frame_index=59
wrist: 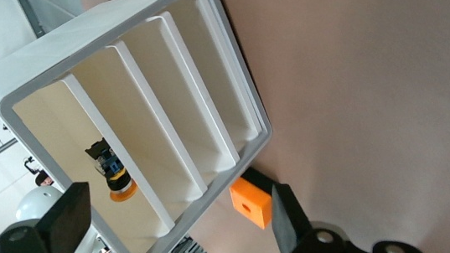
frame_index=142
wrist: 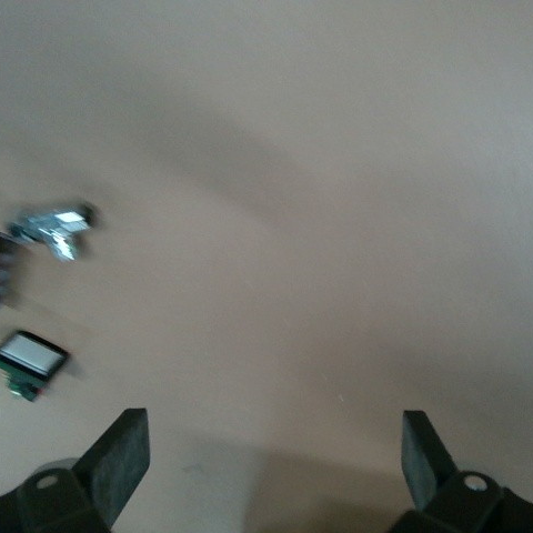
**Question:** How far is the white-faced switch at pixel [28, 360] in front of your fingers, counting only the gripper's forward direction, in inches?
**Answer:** 7.4 inches

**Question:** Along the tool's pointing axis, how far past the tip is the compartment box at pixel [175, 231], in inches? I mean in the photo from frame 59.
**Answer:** 10.1 inches

